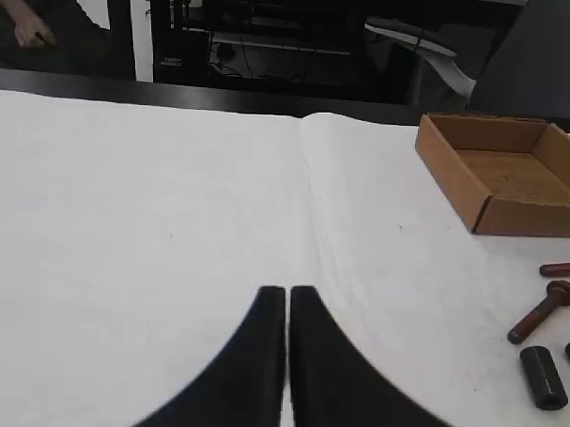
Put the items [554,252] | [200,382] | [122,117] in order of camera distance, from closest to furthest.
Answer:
[200,382] < [554,252] < [122,117]

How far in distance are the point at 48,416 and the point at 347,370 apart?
0.213 meters

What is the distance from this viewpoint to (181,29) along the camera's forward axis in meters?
1.785

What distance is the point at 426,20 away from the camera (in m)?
1.250

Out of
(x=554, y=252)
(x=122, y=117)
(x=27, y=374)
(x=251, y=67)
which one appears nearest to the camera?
(x=27, y=374)

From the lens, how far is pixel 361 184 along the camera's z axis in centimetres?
43.8

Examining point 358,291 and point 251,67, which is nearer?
point 358,291

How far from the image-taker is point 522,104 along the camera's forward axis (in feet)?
3.226

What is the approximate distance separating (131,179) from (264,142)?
0.144 m

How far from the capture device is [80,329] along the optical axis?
27.4cm

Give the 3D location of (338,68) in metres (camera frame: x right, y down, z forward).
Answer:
(0.282, -0.764, 2.425)

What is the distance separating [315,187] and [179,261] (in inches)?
5.97

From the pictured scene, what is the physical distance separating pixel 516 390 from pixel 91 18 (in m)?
1.371

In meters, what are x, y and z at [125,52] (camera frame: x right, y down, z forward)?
(-0.434, -0.440, 1.251)

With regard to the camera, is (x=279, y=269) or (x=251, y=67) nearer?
(x=279, y=269)

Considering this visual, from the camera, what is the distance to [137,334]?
27.7 cm

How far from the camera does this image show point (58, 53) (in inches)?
47.84

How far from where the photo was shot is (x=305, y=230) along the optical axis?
374 mm

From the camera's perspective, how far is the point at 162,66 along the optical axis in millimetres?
1461

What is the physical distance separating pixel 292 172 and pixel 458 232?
157 mm

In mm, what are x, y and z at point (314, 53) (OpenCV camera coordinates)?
(163, -897, 2577)

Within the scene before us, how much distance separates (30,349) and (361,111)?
446mm
